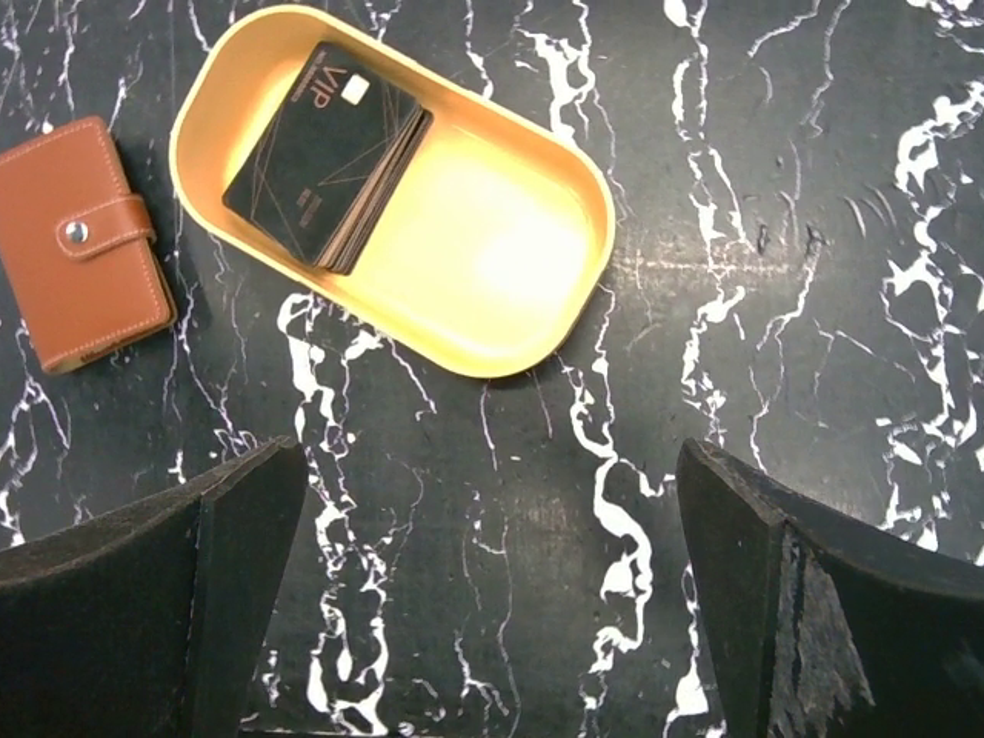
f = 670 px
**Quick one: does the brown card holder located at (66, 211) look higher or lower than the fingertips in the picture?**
higher

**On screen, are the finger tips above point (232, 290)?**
no

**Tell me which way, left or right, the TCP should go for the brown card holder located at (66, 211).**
left

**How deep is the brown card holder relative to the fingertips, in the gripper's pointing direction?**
18.0 cm

